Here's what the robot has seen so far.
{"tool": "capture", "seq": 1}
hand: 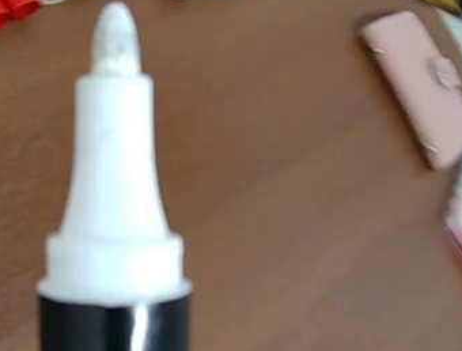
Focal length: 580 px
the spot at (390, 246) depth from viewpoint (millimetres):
324
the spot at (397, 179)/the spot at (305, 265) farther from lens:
spot at (397, 179)
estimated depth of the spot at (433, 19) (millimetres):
454
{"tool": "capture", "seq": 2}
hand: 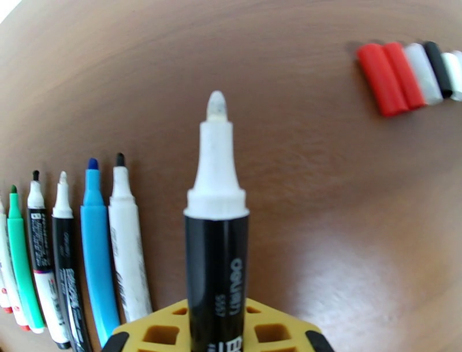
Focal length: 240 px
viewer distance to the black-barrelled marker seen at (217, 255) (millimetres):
50
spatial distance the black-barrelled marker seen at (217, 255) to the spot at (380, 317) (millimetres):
118
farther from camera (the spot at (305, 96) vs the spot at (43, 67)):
spot at (43, 67)
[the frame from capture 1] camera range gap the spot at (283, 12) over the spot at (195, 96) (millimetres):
61
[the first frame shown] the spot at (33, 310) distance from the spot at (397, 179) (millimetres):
236
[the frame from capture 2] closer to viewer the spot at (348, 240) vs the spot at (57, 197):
spot at (348, 240)
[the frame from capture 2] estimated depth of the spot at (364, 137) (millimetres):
103
